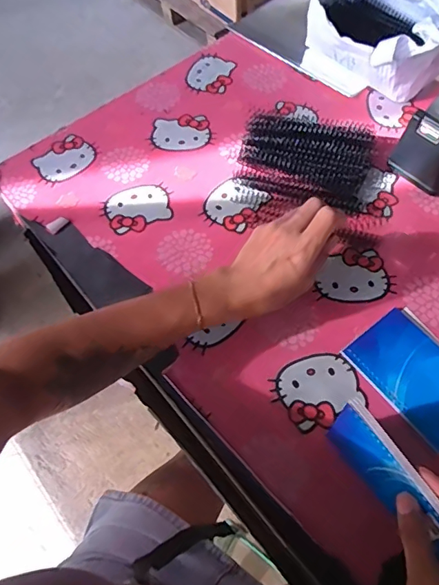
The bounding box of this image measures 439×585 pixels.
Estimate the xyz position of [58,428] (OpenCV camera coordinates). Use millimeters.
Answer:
(-445, 377, 1386)

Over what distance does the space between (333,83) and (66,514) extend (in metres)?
1.257

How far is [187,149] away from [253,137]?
0.103m

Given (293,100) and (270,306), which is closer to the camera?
(270,306)

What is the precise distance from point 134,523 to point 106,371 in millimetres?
322

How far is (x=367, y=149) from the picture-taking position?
0.591m

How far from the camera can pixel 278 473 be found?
45.2 centimetres

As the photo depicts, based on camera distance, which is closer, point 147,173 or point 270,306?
point 270,306

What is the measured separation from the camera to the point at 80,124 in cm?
71.4

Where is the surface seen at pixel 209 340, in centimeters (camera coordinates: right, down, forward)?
(-1.0, 5.1, 52.0)

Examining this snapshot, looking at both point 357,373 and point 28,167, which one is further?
point 28,167

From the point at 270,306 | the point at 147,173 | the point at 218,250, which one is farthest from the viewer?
the point at 147,173

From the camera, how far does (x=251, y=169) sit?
618mm

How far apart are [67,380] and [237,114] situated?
1.521ft

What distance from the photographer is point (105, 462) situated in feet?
4.516

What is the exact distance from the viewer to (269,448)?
1.512ft

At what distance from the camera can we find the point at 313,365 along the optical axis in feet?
1.633

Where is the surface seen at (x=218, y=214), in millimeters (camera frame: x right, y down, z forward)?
(-1, -98, 606)

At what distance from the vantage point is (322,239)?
1.446ft

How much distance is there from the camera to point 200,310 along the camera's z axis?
1.484ft

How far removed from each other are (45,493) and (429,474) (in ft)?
4.087

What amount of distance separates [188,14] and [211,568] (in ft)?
7.808

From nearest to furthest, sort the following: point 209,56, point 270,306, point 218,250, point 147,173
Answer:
point 270,306 → point 218,250 → point 147,173 → point 209,56
